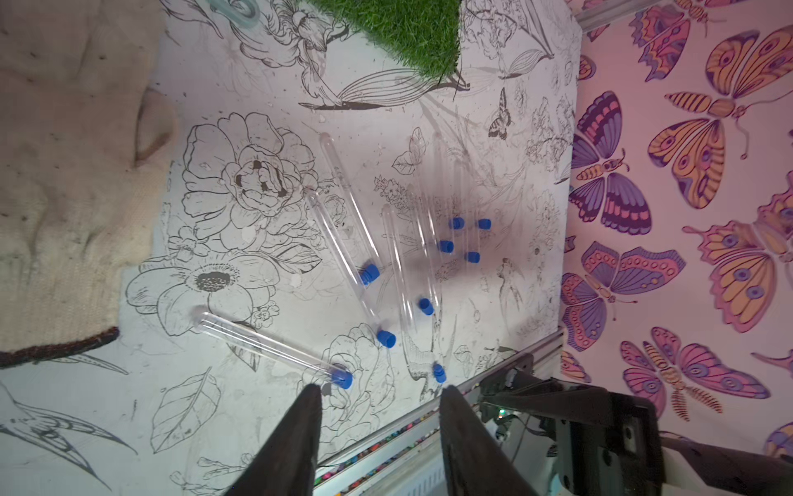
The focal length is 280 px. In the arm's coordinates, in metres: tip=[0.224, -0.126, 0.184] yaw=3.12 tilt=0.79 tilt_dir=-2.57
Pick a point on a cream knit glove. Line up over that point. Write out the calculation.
Cream knit glove: at (64, 171)
Going straight down, the gripper lands at: (245, 298)
Gap right in the image ≈ -0.094 m
Gap up in the image ≈ 0.085 m
Image right, in the arm's axes = (cos(yaw), sin(yaw)) = (cos(3.12), sin(3.12)) = (-1.000, 0.022)
Image up, in the arm's axes = (-sin(yaw), cos(yaw)) = (-0.022, -1.000)
Move = gap right × image right + gap up × image up = -0.094 × (-1.000, 0.022) + 0.085 × (-0.022, -1.000) = (0.092, -0.087) m
New position = tip + move = (0.224, -0.126) + (0.092, -0.087) = (0.316, -0.213) m
Distance to move = √(0.092² + (-0.087)²) = 0.127 m
Already lined up (within 0.02 m)? 0.127 ≥ 0.02, so no
